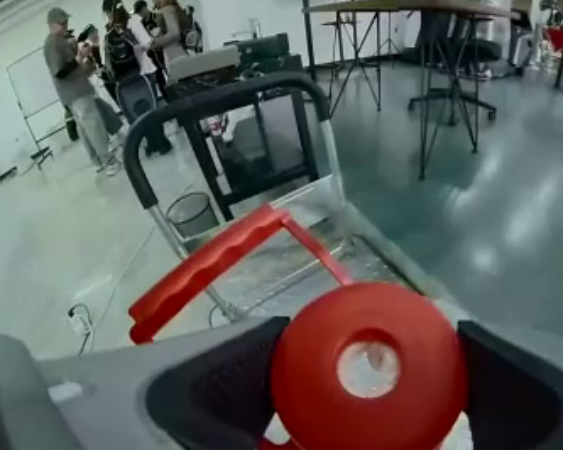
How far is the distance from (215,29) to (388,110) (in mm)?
1665

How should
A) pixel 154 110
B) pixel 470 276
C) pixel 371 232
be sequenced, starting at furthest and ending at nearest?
1. pixel 371 232
2. pixel 470 276
3. pixel 154 110

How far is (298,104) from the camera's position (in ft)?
3.314

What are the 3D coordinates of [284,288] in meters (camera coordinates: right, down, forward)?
(0.007, 0.230, 0.951)

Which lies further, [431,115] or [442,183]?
[431,115]

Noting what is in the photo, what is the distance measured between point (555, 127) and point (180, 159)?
322.9 centimetres

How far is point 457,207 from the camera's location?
0.838m

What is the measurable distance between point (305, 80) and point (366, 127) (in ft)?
3.500

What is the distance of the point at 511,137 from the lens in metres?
1.075

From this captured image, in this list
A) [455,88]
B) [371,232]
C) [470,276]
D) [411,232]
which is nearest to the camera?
[470,276]

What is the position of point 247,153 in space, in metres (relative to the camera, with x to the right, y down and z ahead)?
(-0.196, -0.388, 1.424)

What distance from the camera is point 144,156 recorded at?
9.136ft

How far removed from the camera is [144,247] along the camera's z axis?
1623 millimetres

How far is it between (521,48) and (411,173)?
125.03 inches

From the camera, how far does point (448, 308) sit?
626mm

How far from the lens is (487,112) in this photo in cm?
138.2

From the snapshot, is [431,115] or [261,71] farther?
[431,115]

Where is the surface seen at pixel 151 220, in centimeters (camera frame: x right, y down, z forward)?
(-89.9, -1.7, 180.8)

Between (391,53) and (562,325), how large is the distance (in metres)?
3.766

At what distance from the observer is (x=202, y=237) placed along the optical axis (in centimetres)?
71.9

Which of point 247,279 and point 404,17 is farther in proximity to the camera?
point 404,17

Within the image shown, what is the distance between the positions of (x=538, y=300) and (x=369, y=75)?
293.1 centimetres

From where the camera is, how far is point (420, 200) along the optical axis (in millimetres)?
927
